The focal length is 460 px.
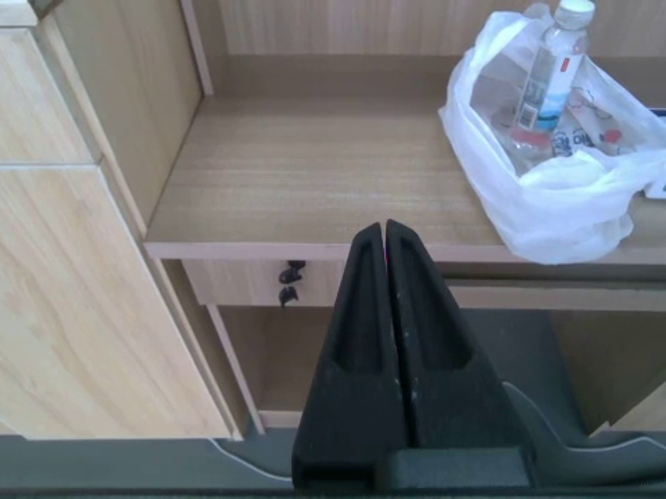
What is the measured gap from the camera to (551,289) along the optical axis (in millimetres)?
555

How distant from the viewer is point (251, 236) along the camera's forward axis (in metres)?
0.488

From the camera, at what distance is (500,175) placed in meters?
0.438

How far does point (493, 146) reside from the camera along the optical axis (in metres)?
0.458

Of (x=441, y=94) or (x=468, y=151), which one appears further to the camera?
(x=441, y=94)

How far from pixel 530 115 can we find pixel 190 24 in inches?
17.48

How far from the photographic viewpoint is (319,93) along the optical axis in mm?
662

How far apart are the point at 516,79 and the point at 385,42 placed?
24.8 cm

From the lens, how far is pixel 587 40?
1.594 ft

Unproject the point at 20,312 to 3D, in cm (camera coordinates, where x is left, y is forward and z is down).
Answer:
(38.8, 56.2, 7.8)

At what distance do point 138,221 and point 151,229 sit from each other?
19 millimetres

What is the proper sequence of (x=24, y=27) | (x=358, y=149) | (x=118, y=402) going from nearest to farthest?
(x=24, y=27) < (x=358, y=149) < (x=118, y=402)

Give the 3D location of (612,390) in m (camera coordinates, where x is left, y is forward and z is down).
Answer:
(-0.529, 0.845, 0.267)

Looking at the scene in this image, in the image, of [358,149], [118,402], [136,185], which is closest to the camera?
[136,185]

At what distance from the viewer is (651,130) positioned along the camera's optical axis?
0.503 m

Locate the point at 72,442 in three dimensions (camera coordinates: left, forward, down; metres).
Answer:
(0.525, 0.909, 0.391)

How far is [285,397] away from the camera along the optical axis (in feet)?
2.902

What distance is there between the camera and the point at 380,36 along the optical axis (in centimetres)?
71.1

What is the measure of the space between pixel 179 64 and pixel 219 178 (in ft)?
0.524

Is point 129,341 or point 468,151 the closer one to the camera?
point 468,151

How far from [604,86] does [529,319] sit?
67.9 centimetres

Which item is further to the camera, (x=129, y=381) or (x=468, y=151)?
(x=129, y=381)

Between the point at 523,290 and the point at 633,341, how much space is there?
37.8 centimetres
